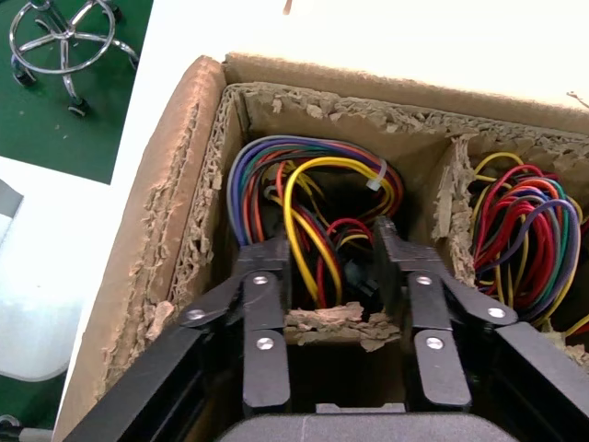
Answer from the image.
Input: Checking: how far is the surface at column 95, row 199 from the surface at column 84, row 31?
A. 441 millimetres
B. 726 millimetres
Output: B
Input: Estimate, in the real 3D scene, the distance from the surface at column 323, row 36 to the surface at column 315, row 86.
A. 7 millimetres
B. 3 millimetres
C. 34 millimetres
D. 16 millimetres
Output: C
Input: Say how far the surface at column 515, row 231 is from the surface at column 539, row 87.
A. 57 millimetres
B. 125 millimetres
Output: A
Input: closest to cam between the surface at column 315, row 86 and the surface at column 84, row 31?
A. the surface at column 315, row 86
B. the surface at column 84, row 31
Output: A
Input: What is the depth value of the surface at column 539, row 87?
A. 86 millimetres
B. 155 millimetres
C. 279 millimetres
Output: B
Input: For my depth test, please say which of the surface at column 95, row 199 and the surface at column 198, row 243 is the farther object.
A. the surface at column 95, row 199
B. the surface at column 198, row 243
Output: A
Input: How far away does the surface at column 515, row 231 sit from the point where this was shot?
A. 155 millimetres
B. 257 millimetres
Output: A
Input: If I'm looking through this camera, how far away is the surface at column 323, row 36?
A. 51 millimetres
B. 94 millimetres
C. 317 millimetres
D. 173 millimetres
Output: D
